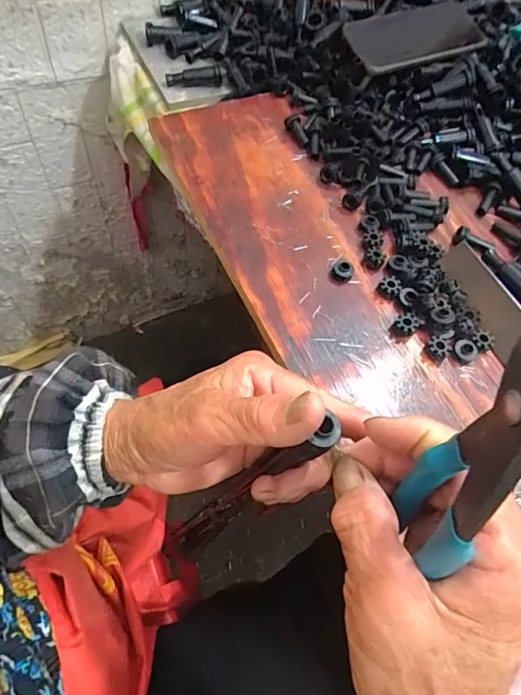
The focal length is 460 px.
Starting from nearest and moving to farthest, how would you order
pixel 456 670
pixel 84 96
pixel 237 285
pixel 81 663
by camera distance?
pixel 456 670, pixel 81 663, pixel 237 285, pixel 84 96

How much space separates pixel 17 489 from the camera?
0.245 m

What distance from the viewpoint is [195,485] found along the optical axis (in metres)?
0.262

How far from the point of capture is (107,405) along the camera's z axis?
25.6 centimetres

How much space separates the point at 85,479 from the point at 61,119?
0.657m

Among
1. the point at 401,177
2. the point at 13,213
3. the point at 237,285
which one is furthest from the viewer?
the point at 13,213

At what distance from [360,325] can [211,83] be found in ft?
1.228

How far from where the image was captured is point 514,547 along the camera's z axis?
156 mm

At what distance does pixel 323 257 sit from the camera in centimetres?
42.3

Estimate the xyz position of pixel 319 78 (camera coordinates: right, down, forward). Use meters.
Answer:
(0.070, -0.319, 0.533)

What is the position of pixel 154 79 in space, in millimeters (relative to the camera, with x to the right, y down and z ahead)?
(-130, -329, 550)

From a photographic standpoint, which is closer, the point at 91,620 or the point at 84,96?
the point at 91,620

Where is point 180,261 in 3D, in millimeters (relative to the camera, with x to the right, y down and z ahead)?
(-200, -216, 1132)

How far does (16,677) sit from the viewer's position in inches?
9.75

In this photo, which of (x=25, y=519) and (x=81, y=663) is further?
(x=81, y=663)

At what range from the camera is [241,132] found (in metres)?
0.505

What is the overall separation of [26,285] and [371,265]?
816 mm

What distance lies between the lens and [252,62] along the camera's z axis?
54.7 centimetres

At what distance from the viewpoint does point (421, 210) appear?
45.4cm

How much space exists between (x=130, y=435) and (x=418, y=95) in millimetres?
503

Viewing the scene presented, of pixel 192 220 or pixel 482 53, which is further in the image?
pixel 192 220

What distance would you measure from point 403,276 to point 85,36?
563mm

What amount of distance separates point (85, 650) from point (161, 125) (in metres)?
0.478
